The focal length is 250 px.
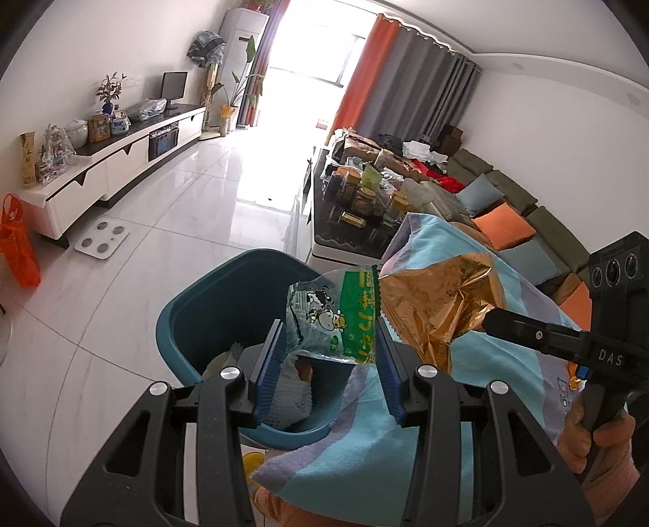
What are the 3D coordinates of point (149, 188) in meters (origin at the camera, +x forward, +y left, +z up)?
(1.325, 1.218, 0.489)

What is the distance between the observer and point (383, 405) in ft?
0.493

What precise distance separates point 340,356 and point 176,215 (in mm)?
1466

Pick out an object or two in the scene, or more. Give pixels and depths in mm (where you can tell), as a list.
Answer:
- cluttered tabletop [357, 202]: 1031 mm
- green cow-print wrapper [332, 320]: 117 mm
- crumpled gold wrapper [438, 308]
- teal bin [190, 324]: 236 mm
- TV cabinet [113, 162]

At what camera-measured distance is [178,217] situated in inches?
48.58

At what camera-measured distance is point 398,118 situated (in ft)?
9.744

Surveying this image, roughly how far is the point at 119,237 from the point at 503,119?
3.675 m

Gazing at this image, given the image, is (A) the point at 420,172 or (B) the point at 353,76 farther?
(B) the point at 353,76

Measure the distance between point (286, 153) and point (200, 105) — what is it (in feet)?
3.776

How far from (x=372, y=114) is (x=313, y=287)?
352.5 cm

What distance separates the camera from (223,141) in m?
2.340

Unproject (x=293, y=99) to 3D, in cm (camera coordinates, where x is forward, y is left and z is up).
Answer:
(304.3, 50.0, 233.3)

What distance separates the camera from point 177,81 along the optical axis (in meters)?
1.539

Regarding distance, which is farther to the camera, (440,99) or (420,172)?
(440,99)

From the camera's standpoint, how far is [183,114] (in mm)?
1586

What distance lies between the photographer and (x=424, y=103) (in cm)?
280.2

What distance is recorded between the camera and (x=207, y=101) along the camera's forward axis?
83.78 inches

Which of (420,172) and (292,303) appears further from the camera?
(420,172)
